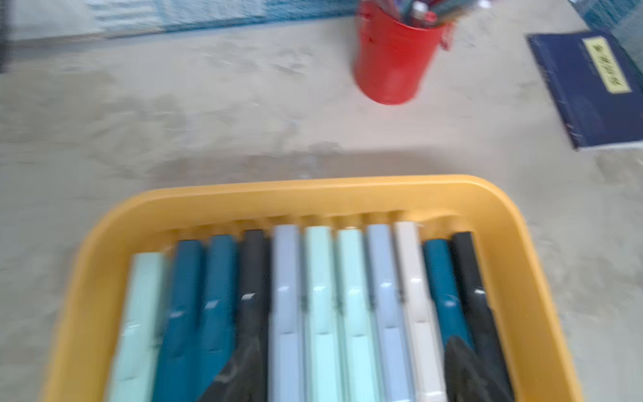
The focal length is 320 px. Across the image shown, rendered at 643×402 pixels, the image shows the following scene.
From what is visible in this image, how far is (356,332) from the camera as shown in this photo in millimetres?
266

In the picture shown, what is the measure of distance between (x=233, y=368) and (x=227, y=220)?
220 millimetres

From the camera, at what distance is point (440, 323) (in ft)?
0.902

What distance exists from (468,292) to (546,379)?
0.259ft

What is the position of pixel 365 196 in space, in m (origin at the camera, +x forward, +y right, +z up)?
(0.284, 0.040, 0.004)

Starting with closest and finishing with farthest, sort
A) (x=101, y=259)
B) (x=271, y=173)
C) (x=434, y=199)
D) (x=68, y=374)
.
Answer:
1. (x=68, y=374)
2. (x=101, y=259)
3. (x=434, y=199)
4. (x=271, y=173)

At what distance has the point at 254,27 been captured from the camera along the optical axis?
1.333 ft

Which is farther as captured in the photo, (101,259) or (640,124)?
(640,124)

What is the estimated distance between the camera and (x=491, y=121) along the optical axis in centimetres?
37.7

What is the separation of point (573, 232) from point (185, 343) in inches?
15.67

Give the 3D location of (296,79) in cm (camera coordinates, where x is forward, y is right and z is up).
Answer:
(38.3, -2.8, 13.9)

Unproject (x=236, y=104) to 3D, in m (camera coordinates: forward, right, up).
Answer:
(0.369, -0.094, 0.104)

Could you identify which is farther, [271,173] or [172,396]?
[271,173]

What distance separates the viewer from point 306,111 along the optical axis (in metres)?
0.370

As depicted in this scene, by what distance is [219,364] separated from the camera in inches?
10.16

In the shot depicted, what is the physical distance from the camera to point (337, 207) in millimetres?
299

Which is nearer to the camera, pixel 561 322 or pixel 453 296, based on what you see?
pixel 453 296

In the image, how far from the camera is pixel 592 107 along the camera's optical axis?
382mm

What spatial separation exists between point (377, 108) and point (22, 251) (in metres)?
0.359

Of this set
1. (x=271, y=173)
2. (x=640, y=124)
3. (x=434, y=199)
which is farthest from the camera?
(x=640, y=124)

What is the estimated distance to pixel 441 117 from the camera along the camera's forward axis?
0.376m

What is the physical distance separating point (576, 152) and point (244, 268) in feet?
1.349

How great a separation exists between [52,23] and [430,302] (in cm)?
50.1
